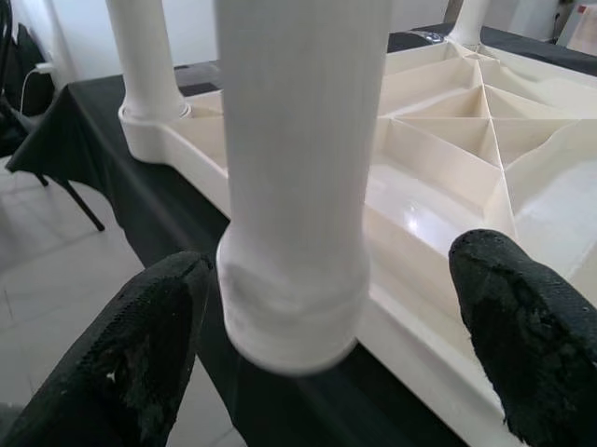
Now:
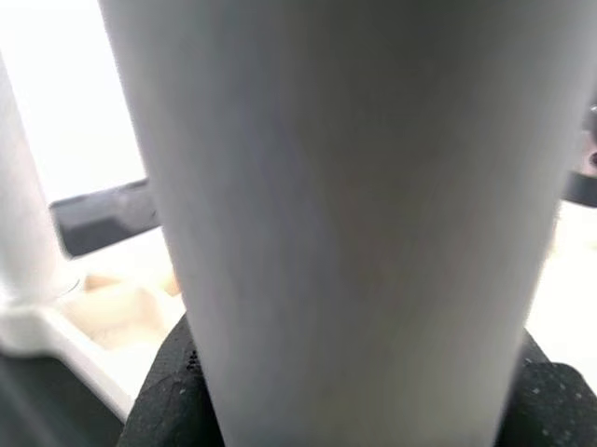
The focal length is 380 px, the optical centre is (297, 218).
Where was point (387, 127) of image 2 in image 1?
out of view
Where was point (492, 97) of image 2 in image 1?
out of view
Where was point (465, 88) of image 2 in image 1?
out of view
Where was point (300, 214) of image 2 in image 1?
out of view
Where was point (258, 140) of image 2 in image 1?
out of view
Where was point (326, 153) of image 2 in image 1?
out of view
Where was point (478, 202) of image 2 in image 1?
out of view
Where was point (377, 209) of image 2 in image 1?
out of view
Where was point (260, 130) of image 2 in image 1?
out of view
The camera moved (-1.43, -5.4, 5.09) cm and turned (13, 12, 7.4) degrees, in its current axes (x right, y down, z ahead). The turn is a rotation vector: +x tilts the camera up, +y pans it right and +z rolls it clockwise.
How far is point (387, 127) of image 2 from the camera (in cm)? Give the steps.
In image 1: out of view, so can't triangulate
Estimated depth ≈ 4.5 cm
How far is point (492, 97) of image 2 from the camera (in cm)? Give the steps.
In image 1: out of view, so can't triangulate
Estimated depth ≈ 4.5 cm
